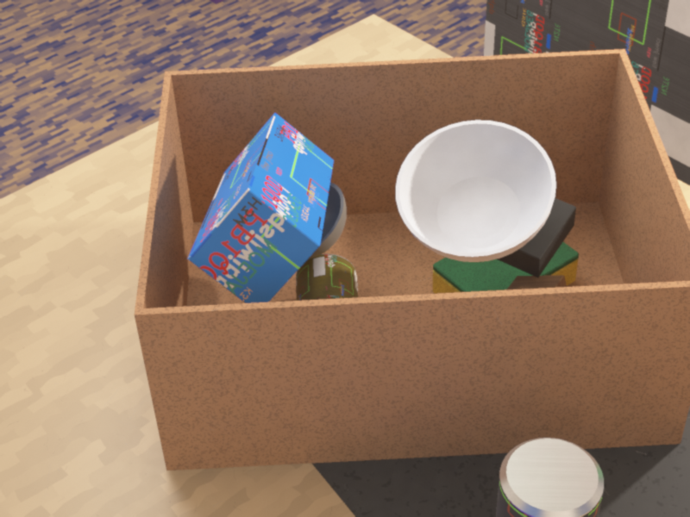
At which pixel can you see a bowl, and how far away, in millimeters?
(475, 190), 956 millimeters

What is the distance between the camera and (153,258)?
87.5 centimetres

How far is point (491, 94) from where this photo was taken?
1060mm

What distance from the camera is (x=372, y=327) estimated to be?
831mm

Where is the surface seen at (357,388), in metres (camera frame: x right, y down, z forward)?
(0.009, 0.095, 0.873)

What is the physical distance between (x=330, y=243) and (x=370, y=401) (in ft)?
0.559

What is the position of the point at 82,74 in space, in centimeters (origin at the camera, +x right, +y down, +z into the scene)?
(-64.9, -45.5, 295.6)

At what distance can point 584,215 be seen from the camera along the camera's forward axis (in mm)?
1134

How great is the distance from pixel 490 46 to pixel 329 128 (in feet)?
1.998

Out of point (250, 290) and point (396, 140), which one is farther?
point (396, 140)

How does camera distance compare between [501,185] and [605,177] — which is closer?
[501,185]

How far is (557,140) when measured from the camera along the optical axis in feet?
3.599

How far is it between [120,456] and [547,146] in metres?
0.474

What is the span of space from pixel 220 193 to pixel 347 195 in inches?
8.03

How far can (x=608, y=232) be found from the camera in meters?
1.113

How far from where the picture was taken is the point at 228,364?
2.790 ft

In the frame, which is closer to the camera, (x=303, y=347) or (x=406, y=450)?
(x=303, y=347)

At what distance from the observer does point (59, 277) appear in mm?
1098
